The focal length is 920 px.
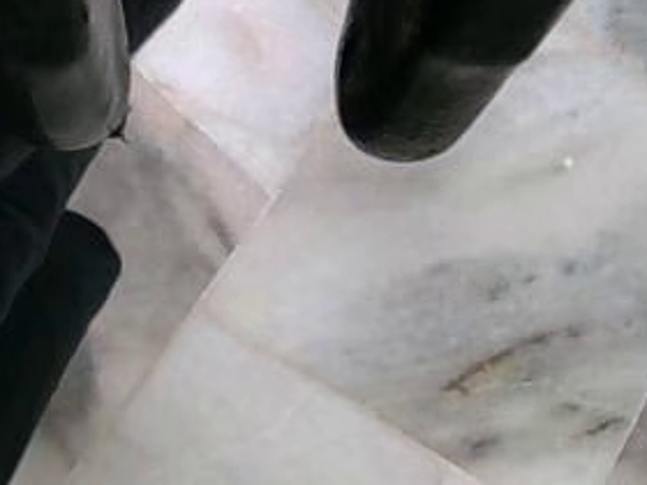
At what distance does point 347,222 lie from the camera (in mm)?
667

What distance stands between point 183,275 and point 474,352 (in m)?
0.223

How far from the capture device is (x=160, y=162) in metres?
0.634

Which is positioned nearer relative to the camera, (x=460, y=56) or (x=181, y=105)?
(x=460, y=56)

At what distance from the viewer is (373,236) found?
2.205ft

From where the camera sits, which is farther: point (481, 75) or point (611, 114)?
point (611, 114)

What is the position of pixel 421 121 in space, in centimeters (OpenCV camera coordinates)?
(0.9, -1.2, 9.3)

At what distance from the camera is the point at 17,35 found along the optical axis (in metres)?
0.075

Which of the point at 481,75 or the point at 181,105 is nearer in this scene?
the point at 481,75

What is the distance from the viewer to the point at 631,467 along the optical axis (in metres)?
0.747

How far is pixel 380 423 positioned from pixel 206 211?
0.680 ft

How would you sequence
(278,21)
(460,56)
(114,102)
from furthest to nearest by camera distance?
(278,21) → (114,102) → (460,56)

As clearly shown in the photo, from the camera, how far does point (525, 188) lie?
2.240 feet

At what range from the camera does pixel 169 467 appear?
0.684 metres

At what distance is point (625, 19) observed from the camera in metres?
0.666

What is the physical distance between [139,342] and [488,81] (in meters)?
0.599

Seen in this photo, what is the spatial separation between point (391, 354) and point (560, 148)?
0.191 m

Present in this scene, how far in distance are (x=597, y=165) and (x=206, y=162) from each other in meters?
0.280

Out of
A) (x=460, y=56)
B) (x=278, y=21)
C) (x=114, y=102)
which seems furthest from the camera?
(x=278, y=21)

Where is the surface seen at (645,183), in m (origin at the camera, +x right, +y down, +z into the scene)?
(0.231, -0.043, 0.697)

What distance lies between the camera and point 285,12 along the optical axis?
62.7 cm

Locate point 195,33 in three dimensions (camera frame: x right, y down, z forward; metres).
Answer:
(-0.088, -0.142, 0.620)

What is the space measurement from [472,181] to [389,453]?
0.213 m
